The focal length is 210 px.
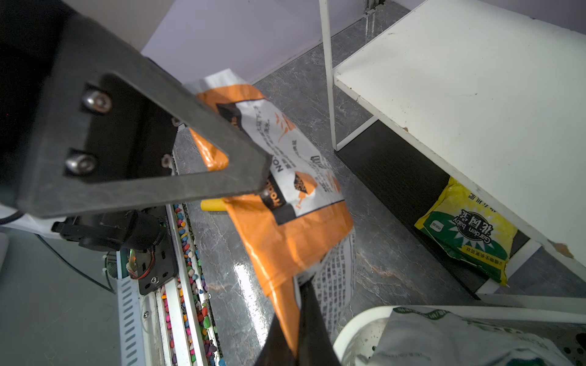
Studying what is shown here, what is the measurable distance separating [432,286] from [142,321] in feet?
1.523

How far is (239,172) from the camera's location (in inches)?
2.87

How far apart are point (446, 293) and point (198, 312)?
0.379m

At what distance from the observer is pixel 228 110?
87 mm

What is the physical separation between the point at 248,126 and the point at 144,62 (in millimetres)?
39

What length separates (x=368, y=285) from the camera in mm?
298

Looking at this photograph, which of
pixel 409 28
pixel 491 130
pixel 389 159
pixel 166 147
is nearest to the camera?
pixel 166 147

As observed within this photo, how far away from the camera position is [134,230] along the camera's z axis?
1.135 feet

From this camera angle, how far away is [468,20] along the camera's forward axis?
9.16 inches

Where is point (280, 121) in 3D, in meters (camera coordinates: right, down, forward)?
(-0.007, -0.026, 0.101)

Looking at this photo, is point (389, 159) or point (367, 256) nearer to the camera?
point (367, 256)

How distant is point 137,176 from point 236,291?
30.4 cm

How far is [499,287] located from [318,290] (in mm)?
319

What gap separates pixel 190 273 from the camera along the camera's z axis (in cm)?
37.6

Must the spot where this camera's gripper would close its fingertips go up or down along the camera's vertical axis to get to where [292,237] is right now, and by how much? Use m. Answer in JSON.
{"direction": "up", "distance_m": 0.031}

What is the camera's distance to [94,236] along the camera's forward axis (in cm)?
28.4

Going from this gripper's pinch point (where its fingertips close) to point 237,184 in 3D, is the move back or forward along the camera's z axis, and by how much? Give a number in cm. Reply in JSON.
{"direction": "back", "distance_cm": 2.3}

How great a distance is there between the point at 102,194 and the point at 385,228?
1.101 ft

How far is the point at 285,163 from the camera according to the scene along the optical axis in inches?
3.32

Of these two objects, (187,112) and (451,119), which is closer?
(187,112)

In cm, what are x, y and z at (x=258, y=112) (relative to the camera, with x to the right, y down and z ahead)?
(-1.7, -2.9, 9.5)

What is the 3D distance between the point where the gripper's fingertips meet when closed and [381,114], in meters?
0.179

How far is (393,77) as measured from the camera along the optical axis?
224 millimetres

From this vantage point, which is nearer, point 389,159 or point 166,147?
point 166,147

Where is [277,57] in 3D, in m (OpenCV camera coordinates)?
(-0.049, -0.324, 0.588)

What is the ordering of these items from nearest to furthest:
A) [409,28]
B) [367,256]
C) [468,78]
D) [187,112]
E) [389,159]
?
[187,112] → [468,78] → [409,28] → [367,256] → [389,159]

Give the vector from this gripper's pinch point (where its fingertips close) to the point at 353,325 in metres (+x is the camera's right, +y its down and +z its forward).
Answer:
(0.060, 0.088, 0.112)
